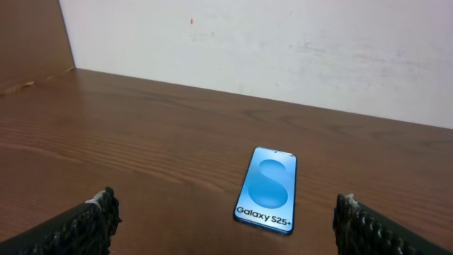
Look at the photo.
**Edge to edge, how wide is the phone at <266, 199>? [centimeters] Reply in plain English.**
Width-wise, the phone at <266, 199> comes in at 7.3 centimeters.

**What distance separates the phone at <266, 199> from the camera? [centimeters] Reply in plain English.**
The z-distance from the camera to the phone at <266, 199> is 30.8 centimeters.

